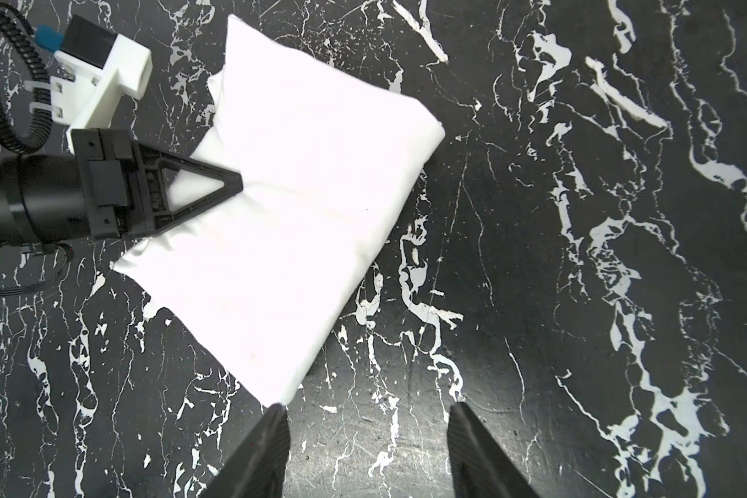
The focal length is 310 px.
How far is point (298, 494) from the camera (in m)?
0.238
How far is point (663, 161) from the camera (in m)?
0.220
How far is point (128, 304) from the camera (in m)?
0.298
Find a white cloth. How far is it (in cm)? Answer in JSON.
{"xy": [258, 270], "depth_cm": 25.9}
